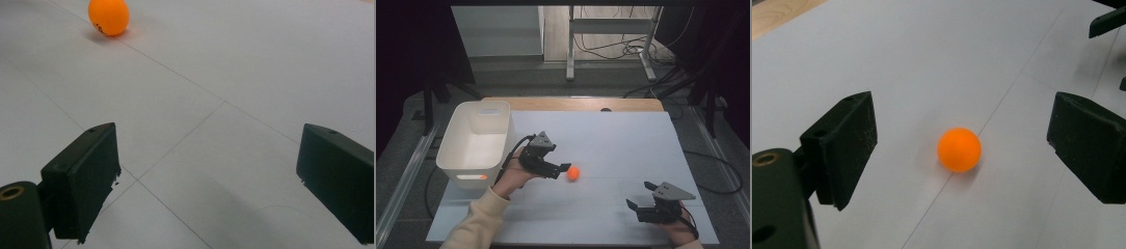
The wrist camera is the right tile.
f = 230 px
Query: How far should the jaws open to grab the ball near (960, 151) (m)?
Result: Maybe 0.038 meters.
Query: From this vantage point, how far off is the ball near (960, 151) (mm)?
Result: Roughly 191 millimeters.
